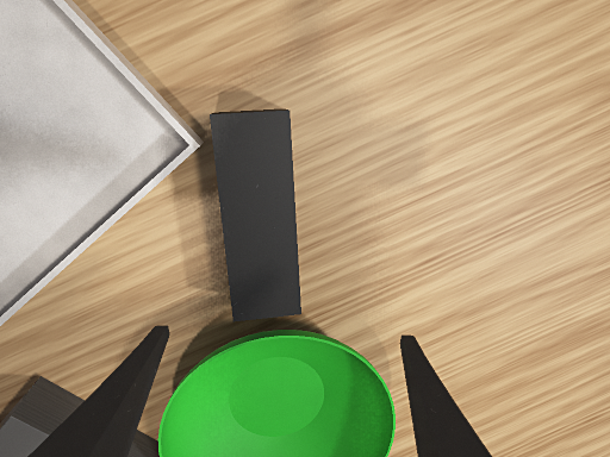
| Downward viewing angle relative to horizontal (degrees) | 71 |
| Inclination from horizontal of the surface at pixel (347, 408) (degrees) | 31 |
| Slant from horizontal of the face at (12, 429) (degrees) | 1 |
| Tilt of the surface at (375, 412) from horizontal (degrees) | 51 |
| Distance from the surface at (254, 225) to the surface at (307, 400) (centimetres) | 16.6 |
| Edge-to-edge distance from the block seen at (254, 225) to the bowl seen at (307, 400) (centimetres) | 1.0 |
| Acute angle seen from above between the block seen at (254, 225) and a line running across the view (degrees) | 87 |
